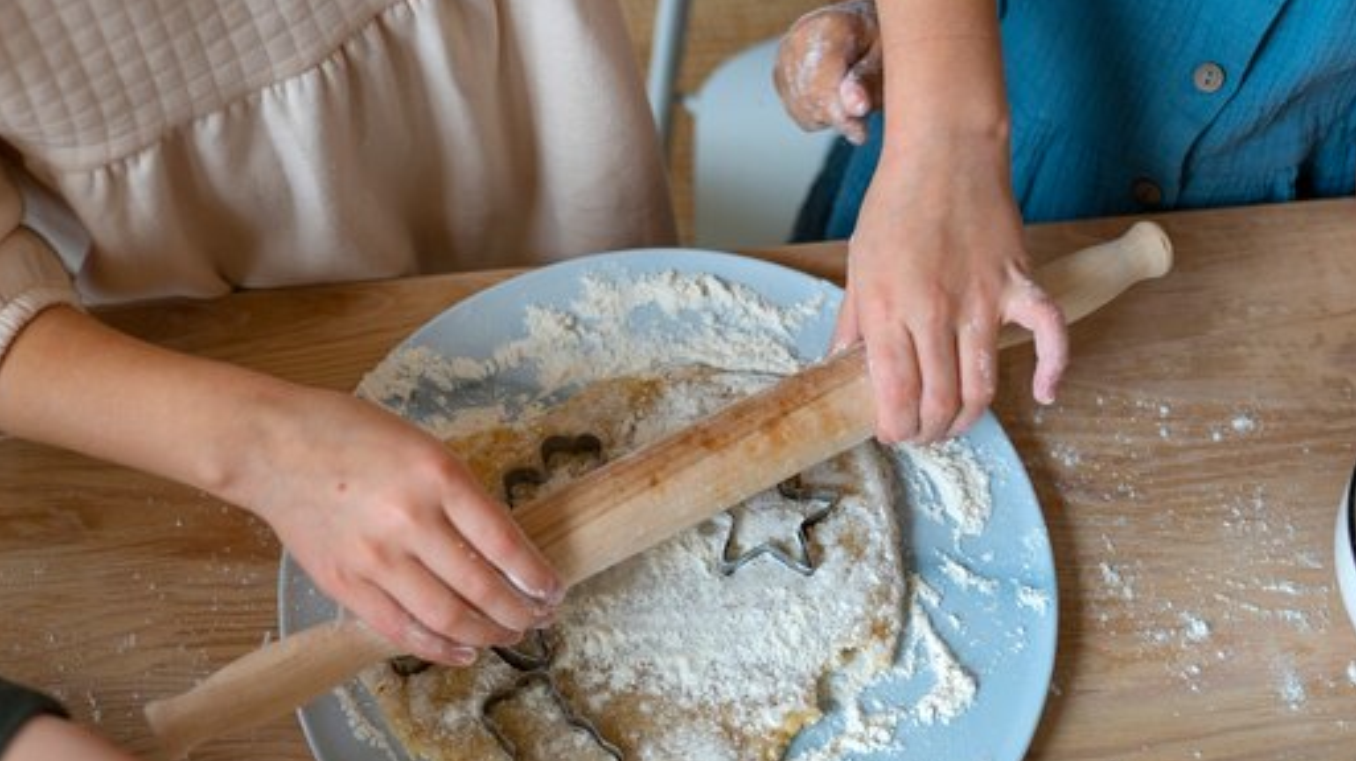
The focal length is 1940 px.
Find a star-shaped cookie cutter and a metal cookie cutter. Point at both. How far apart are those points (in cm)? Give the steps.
Star-shaped cookie cutter: at (773, 545), depth ≈ 78.1 cm
Metal cookie cutter: at (540, 757), depth ≈ 73.8 cm
Offset across the image ≈ 12.2 cm
Depth offset = 78.1 - 73.8 = 4.3 cm
Total distance = √(offset across the image² + depth offset²) = √(12.2² + 4.3²) = 12.9 cm
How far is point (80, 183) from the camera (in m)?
0.77
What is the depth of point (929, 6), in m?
0.82
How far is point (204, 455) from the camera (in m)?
0.73
